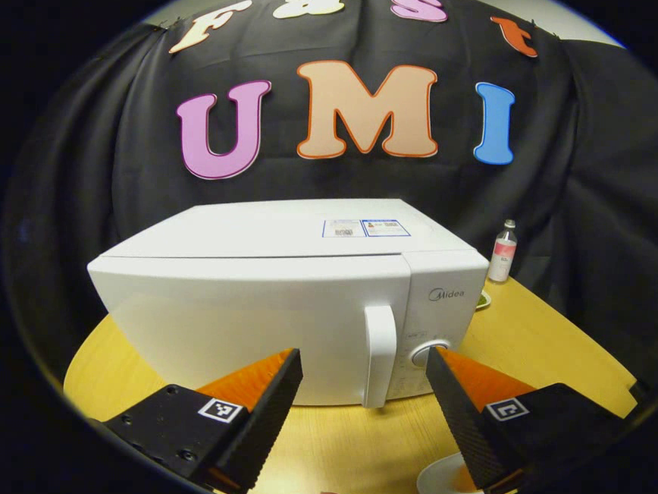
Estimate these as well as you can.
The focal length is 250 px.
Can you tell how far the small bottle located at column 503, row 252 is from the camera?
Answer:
approximately 18.4 inches
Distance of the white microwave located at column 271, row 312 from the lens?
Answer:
approximately 6.7 inches
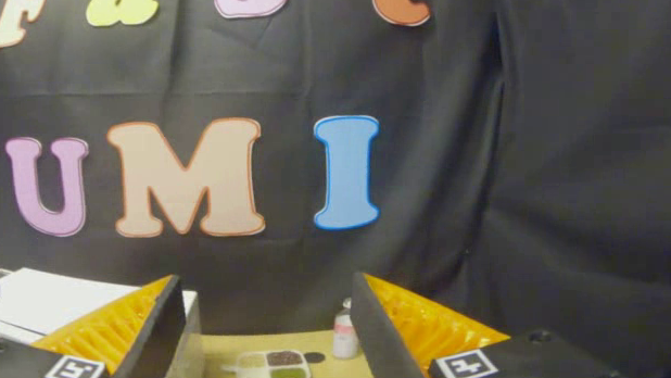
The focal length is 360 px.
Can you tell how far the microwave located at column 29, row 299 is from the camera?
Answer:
approximately 16.6 inches
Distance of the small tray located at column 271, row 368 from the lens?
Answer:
approximately 26.5 inches
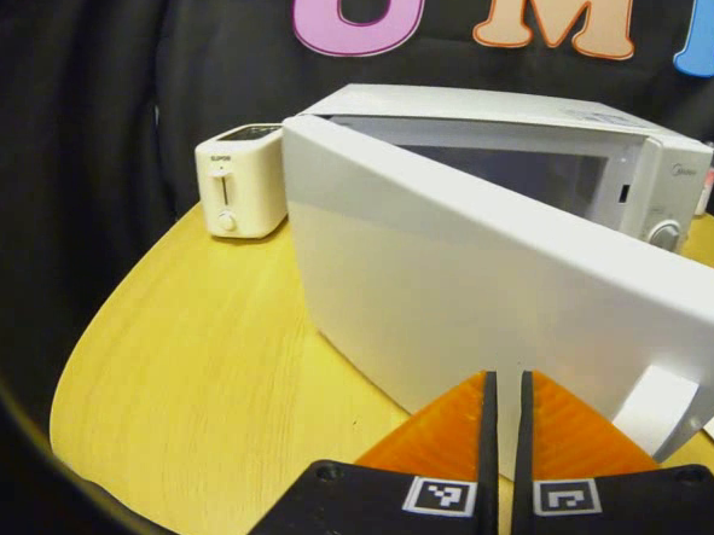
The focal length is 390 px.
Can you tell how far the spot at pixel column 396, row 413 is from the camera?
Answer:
approximately 12.5 inches
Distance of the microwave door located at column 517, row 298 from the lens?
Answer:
approximately 5.6 inches
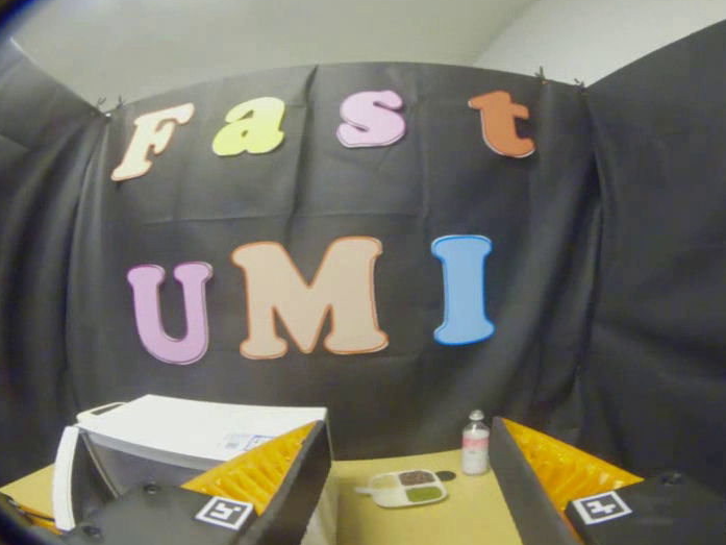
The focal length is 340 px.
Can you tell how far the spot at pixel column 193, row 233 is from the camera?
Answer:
approximately 31.5 inches
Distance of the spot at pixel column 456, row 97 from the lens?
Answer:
approximately 35.0 inches
